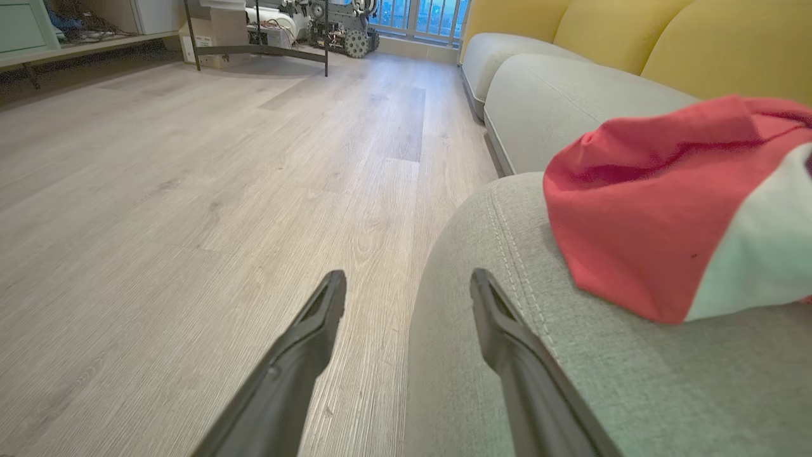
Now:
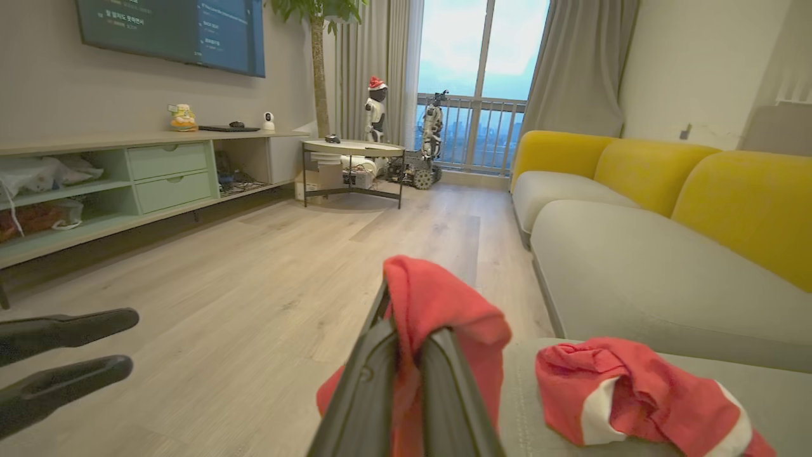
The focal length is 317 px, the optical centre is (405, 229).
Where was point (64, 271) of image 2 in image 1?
out of view
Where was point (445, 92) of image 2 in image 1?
out of view
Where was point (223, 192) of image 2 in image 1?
[66, 41]
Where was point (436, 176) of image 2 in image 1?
[373, 43]
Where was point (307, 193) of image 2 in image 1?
[198, 50]
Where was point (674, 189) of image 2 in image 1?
[642, 46]
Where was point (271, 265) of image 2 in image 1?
[146, 137]
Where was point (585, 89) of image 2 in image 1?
out of view
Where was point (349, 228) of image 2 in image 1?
[259, 95]
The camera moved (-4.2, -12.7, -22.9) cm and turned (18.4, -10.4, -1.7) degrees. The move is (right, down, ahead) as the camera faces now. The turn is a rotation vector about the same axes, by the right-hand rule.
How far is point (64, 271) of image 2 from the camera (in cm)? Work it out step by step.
In image 1: out of view, so can't triangulate
Depth by eye ≈ 125.9 cm
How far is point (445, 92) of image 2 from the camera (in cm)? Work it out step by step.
In image 1: out of view, so can't triangulate
Depth by eye ≈ 328.9 cm
